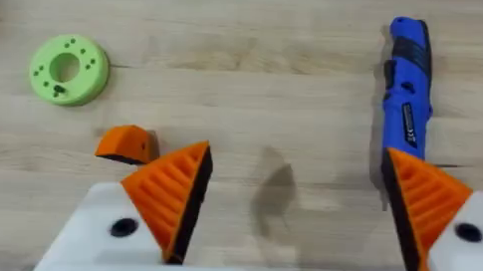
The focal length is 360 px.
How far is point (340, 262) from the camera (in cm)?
40.6
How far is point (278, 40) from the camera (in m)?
0.460
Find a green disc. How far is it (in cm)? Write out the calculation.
Location: (70, 54)
Endpoints: (30, 70), (108, 70)
Span in pixels = 108 - 30 = 78 px
Actual span ~ 9.1 cm
Depth = focal length * actual span / span in pixels = 360 * 9.1 / 78 = 42.0 cm
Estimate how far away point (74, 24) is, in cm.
47.0
